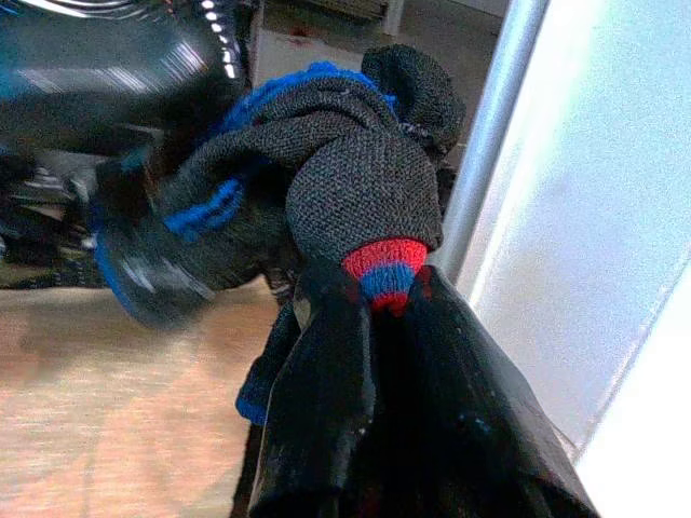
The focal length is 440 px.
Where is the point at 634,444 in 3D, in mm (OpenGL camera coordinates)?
(163, -107, -244)

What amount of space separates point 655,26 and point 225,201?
0.798 ft

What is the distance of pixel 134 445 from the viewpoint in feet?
1.183

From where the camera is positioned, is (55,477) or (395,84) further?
(55,477)

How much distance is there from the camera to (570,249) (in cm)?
25.6

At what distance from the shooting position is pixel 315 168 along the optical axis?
9.2 centimetres

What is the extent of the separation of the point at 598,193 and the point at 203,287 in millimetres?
220

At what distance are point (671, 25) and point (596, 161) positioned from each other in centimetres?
7.0

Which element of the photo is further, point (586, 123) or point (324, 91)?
point (586, 123)

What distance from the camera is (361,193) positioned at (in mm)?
89

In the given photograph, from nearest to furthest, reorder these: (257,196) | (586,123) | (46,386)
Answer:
(257,196) < (586,123) < (46,386)

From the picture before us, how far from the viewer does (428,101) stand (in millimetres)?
110

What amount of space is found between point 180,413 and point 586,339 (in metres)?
0.314

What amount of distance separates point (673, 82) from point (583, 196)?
0.223 ft

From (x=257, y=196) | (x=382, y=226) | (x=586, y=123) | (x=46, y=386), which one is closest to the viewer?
(x=382, y=226)

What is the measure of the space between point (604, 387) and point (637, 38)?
0.187 meters

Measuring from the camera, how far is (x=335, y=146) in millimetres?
93

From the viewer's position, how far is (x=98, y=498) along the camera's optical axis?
362 mm

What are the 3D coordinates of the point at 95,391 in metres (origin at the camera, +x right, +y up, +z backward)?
(-0.193, -0.107, -0.337)

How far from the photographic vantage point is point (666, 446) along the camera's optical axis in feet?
0.834

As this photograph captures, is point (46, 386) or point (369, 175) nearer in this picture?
point (369, 175)

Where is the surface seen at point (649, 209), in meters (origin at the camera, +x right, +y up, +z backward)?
(0.152, 0.022, -0.216)

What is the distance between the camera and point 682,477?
275 millimetres
